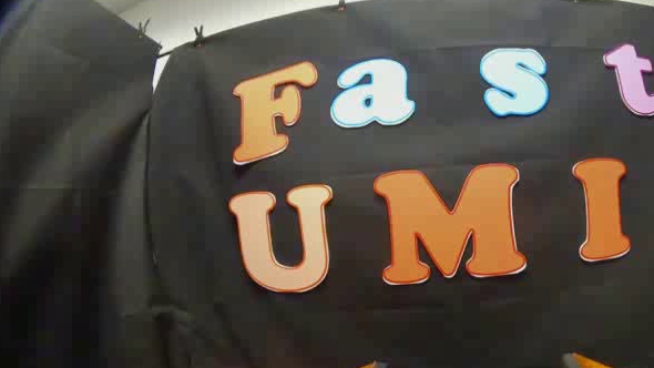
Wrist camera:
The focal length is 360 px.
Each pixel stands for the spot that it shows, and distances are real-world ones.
d(pixel column 472, row 99, pixel column 315, row 274): 68.9 centimeters
Euclidean distance pixel column 479, row 93 to pixel column 468, row 355: 82.3 centimeters
pixel column 468, row 355 z distance from camera: 76.5 centimeters
farther item, pixel column 208, row 18 vs pixel column 472, row 99: Pixel column 208, row 18
spatial distance pixel column 208, row 18 to pixel column 574, row 38: 147.1 centimeters
pixel column 315, row 274 depth estimate: 91.6 centimeters
